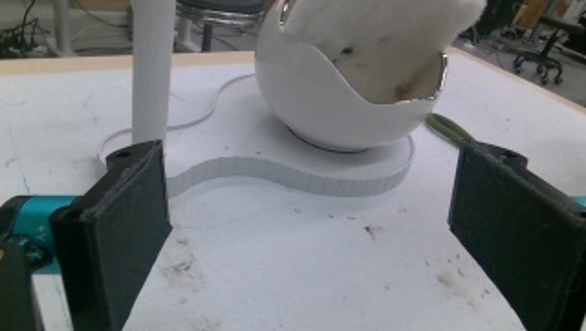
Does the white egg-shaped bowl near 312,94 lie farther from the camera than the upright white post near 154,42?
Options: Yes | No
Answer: Yes
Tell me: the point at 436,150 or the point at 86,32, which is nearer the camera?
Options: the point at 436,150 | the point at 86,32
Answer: the point at 436,150
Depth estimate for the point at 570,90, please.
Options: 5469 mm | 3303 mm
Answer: 3303 mm
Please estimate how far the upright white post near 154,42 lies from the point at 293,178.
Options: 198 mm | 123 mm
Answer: 123 mm
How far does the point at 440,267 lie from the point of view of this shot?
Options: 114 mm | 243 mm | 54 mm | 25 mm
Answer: 243 mm
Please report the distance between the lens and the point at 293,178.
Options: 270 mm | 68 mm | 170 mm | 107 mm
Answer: 270 mm
